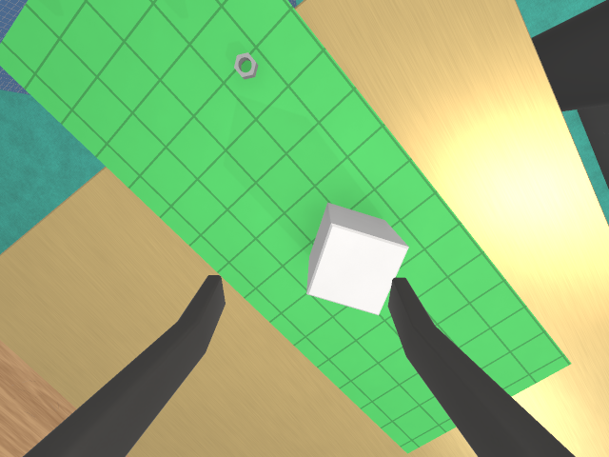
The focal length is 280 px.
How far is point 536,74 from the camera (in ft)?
0.74

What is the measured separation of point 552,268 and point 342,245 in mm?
231

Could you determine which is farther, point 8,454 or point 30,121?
point 30,121

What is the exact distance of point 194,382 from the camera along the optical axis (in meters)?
0.33

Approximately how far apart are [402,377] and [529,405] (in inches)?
5.99

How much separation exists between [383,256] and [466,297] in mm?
149

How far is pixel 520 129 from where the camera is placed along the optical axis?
0.24m

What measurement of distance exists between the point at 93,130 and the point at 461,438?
0.52m

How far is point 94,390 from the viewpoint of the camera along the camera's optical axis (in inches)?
13.48

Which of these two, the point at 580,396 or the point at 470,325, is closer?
the point at 470,325

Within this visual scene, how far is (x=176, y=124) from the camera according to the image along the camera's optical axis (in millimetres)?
246

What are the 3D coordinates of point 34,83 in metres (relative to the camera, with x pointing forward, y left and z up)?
(0.242, 0.234, 0.126)

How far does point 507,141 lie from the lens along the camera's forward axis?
240 mm

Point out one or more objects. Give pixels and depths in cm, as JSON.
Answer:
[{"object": "block", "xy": [354, 259], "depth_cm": 19.5}, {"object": "nut", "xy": [239, 64], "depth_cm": 22.5}]

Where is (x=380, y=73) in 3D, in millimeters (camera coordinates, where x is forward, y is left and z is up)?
(230, -62, 128)

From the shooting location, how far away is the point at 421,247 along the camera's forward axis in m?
0.27

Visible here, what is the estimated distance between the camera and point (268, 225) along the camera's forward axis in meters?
0.27

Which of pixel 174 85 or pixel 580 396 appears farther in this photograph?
pixel 580 396
